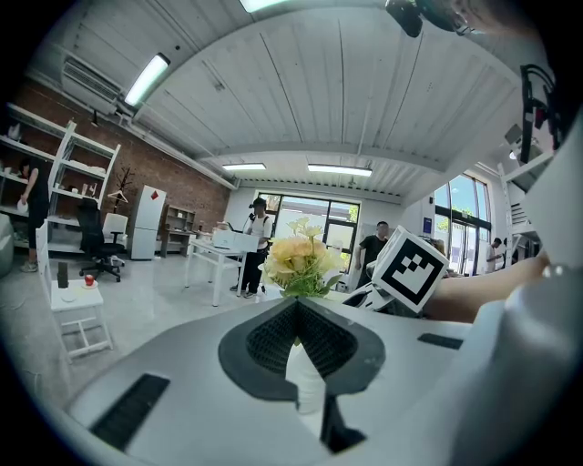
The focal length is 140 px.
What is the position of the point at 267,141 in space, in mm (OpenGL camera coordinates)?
(-508, 1751, -2392)

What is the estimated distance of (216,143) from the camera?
254.5 cm

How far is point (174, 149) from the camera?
7.336 ft

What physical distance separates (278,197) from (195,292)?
3.59 m

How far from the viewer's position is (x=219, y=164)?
3499 mm

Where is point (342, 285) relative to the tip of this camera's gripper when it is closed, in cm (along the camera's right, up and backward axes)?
(123.7, -132.0, -310.4)

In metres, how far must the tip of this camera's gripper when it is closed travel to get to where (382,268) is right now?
0.09

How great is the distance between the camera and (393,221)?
135.69 inches

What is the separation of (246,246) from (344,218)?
309.0 cm

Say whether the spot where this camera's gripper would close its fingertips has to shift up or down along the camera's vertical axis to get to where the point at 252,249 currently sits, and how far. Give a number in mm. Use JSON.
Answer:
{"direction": "down", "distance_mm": 229}

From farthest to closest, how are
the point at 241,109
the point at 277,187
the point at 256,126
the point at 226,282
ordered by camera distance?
the point at 277,187, the point at 226,282, the point at 256,126, the point at 241,109

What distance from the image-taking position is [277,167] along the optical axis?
338.7 cm

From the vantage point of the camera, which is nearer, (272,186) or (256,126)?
(256,126)

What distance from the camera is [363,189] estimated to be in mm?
3643

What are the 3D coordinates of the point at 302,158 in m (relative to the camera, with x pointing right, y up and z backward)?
(0.208, 1.579, -2.804)

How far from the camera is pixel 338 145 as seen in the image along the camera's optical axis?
6.795 ft

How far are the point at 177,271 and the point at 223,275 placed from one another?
0.95 metres

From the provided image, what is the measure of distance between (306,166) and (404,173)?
219.9cm

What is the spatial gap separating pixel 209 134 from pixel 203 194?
1.99 m

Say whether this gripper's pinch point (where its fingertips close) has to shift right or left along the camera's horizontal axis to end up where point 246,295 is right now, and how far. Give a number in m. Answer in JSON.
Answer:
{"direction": "left", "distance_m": 0.785}

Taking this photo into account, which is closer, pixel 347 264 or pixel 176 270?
pixel 176 270

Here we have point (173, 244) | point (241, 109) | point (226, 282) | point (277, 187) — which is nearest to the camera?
point (241, 109)

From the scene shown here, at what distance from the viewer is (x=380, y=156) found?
1.87 metres

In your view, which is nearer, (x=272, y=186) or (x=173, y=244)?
(x=173, y=244)

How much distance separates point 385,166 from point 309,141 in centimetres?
159.6

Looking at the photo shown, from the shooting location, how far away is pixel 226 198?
4.59 metres

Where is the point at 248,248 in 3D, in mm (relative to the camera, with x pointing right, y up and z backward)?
(-658, -265, -1942)
